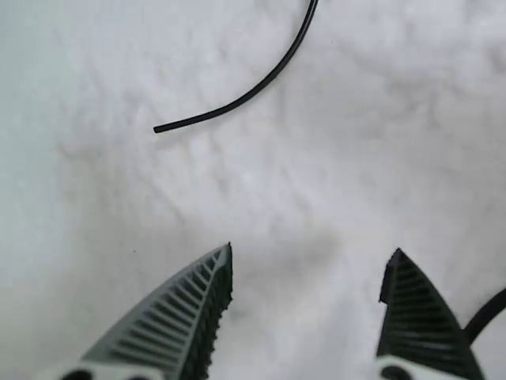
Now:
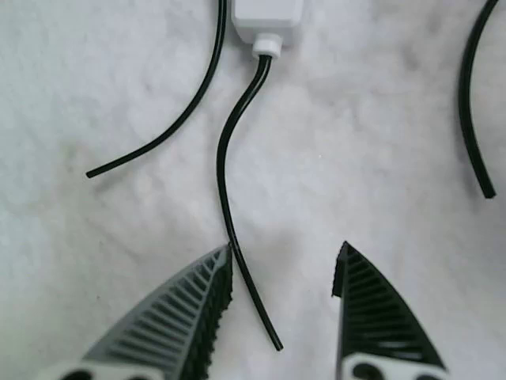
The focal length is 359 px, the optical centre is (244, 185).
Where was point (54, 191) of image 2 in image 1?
[111, 143]
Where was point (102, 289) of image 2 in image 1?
[142, 247]
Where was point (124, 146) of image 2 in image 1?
[190, 109]
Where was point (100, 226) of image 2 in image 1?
[152, 184]
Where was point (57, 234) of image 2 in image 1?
[107, 185]
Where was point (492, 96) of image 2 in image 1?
out of view
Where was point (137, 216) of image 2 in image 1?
[191, 180]
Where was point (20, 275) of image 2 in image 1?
[61, 221]
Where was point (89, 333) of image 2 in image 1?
[121, 289]
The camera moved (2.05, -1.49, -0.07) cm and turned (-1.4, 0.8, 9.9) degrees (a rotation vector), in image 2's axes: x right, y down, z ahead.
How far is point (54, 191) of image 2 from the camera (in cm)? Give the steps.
Match in image 1: (111, 143)
Lens distortion: small
Corrected for the turn = (111, 143) rotated by (1.4, -0.8, -9.9) degrees = (99, 158)
Parallax in x = 99 - 54 = 45 px
Pixels from centre = 99 - 244 = -145 px
Depth = (focal length * move right - pixels from centre * move ahead) / parallax = (359 * 2.05 - (-145) * (-0.07)) / 45 = (735.95 - 10.15) / 45 = 725.8 / 45 = 16.1 cm
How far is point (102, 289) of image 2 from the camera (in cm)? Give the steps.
Match in image 1: (142, 247)
Lens distortion: small
Corrected for the turn = (142, 247) rotated by (1.4, -0.8, -9.9) degrees = (148, 255)
Parallax in x = 148 - 102 = 46 px
Pixels from centre = 148 - 244 = -96 px
Depth = (focal length * move right - pixels from centre * move ahead) / parallax = (359 * 2.05 - (-96) * (-0.07)) / 46 = (735.95 - 6.72) / 46 = 729.23 / 46 = 15.9 cm
